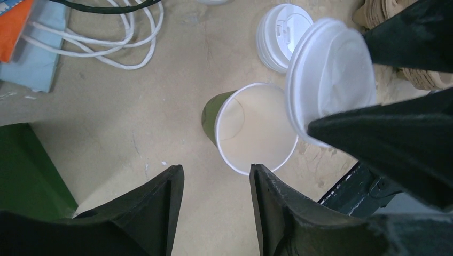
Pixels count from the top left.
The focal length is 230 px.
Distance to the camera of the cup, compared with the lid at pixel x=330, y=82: farther.
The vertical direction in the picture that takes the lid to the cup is down.
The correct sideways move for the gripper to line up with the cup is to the right.
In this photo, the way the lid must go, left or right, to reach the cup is left.
